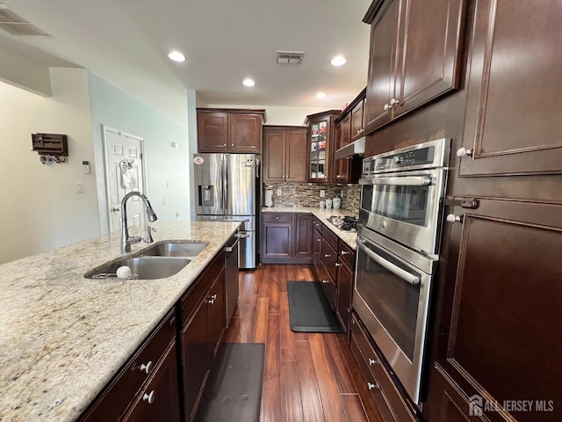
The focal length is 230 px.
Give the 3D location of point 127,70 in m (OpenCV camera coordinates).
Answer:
(-1.94, -1.78, 2.94)

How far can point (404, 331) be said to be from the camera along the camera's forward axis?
1.07 metres

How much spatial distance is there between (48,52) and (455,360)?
430cm

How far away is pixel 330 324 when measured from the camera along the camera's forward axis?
2240 mm

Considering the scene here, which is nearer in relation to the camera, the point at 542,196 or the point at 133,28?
the point at 542,196

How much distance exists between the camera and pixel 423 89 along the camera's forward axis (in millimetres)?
997

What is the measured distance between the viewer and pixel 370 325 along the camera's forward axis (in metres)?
1.41

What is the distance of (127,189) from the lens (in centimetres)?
380

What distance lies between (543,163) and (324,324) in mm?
2095

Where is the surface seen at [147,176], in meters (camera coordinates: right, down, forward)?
(-2.57, -0.66, 4.45)

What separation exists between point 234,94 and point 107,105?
71.0 inches

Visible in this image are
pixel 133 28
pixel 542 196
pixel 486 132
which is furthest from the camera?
pixel 133 28

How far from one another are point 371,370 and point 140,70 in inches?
153

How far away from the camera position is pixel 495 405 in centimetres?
64

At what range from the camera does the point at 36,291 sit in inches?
35.7

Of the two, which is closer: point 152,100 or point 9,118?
point 9,118

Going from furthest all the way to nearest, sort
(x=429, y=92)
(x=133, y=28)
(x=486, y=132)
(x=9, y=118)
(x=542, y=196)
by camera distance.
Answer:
(x=9, y=118), (x=133, y=28), (x=429, y=92), (x=486, y=132), (x=542, y=196)

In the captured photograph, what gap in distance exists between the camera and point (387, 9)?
1.34 metres

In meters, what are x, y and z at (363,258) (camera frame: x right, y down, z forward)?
(0.54, 0.31, 1.54)

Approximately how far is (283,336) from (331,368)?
507mm

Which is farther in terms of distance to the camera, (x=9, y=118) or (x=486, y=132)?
(x=9, y=118)

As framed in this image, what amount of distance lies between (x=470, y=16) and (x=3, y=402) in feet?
5.19

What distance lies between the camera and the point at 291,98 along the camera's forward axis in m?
3.72
